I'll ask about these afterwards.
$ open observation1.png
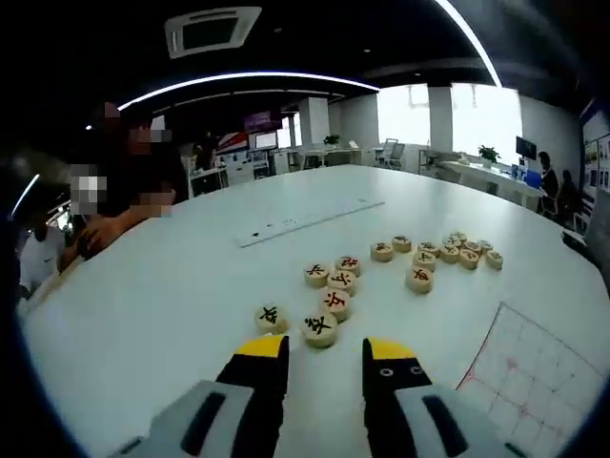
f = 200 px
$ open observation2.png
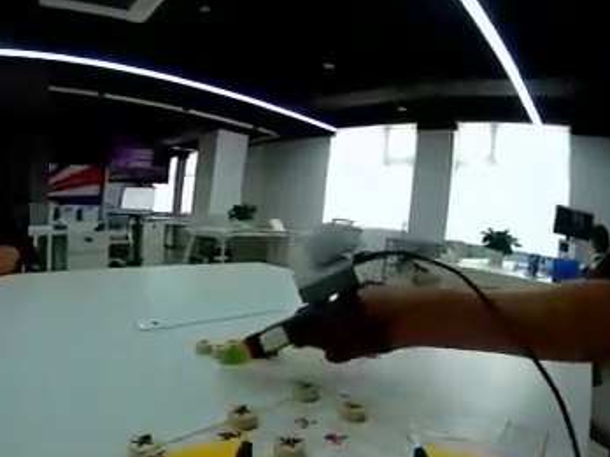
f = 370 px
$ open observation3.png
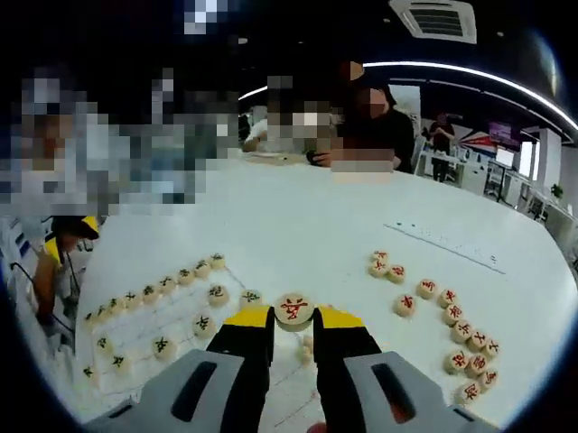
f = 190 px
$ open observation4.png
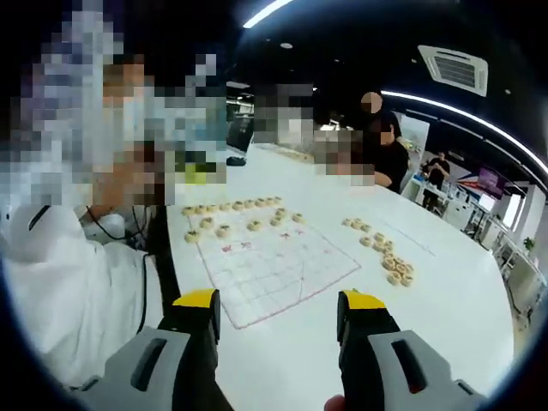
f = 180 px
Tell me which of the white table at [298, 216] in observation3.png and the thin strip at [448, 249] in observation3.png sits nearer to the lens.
thin strip
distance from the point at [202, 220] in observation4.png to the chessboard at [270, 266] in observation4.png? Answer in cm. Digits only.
16
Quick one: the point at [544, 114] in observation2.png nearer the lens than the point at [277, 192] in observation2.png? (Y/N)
Y
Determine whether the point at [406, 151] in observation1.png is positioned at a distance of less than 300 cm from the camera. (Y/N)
N
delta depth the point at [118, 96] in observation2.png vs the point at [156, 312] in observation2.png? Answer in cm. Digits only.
419
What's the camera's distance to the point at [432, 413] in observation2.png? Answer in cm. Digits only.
33
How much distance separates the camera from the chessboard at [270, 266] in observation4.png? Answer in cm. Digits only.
27
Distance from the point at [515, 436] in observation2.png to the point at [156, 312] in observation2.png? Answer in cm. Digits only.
59
